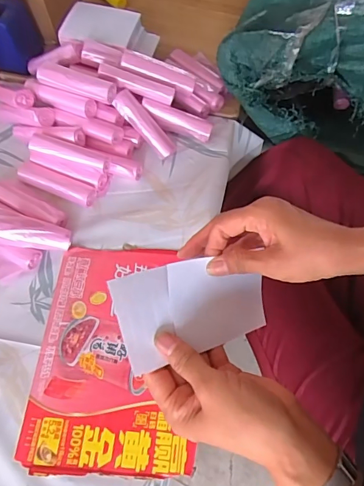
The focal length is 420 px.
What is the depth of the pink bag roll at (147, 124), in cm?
64.1
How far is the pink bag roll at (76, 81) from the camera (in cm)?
61.1
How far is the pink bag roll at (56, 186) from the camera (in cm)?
62.2
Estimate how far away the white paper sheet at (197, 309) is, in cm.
37.1
